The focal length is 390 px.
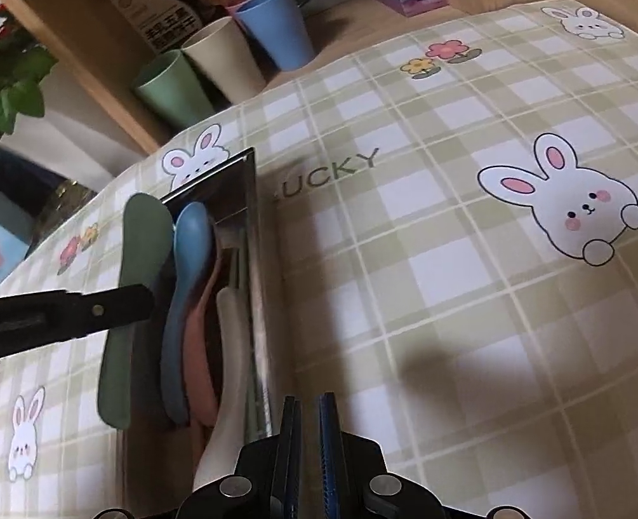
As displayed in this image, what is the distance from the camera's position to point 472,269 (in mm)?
189

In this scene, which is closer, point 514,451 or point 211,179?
point 514,451

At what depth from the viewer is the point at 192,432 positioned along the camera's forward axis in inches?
7.75

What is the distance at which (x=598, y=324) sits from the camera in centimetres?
14.6

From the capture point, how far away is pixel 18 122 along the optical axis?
331 millimetres

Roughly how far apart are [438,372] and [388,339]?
30 mm

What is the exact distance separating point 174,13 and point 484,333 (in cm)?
57.9

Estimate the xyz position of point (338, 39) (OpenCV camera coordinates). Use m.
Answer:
(0.028, -0.303, 0.476)

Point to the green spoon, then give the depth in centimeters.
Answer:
(136,270), 21.0 centimeters

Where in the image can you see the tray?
(249,200)

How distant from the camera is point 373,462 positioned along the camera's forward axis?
8.4 cm

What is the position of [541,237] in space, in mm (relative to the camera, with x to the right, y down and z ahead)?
(116, -15, 183)

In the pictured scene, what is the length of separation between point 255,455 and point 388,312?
0.121m

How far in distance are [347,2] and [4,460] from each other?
0.796 metres

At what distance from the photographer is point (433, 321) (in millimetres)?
181

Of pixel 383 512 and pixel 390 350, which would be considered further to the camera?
pixel 390 350

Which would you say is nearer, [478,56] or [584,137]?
[584,137]

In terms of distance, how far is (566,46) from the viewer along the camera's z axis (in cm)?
27.0

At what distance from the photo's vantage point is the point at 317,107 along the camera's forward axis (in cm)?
33.8
